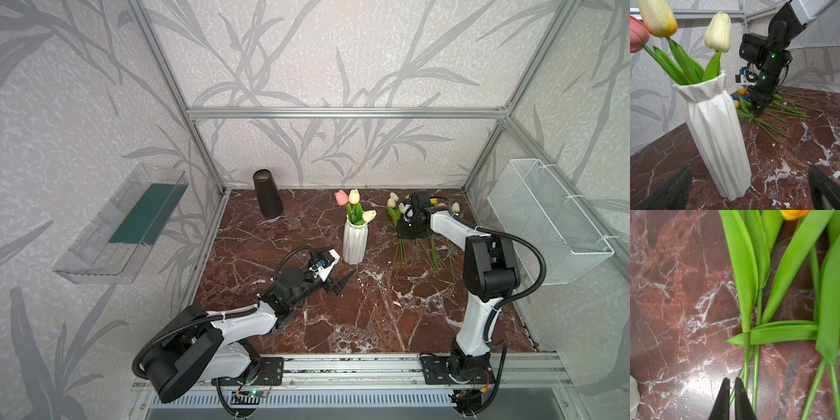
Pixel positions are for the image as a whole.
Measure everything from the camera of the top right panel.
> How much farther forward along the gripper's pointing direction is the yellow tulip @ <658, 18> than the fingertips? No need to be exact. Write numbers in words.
Nine centimetres
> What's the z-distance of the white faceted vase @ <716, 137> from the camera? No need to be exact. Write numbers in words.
Seventeen centimetres
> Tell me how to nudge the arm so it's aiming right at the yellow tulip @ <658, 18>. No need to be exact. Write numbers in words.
Left: ten centimetres, up: eleven centimetres
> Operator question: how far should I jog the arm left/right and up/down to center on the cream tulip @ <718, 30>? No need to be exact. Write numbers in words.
Left: three centimetres, up: ten centimetres
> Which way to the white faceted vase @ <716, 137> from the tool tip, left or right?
Left
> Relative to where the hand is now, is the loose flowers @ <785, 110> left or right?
Right
